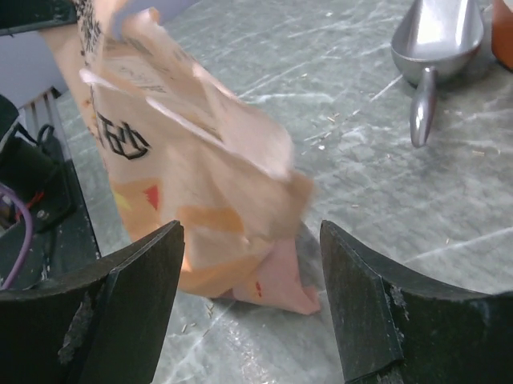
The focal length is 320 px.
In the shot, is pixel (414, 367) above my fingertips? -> No.
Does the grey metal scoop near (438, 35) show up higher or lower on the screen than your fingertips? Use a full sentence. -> In the image, the grey metal scoop near (438, 35) appears higher than the fingertips.
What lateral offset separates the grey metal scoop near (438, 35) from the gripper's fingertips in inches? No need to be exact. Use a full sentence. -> Centering the tool tip on the grey metal scoop calls for a sideways translation of 8 inches to the right.
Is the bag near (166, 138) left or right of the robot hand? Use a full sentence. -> From the hand's current position, the bag is to the left.
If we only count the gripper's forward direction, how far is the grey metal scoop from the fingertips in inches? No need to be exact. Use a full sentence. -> In the gripper's forward direction, the gap from the tips to the grey metal scoop measures 11 inches.
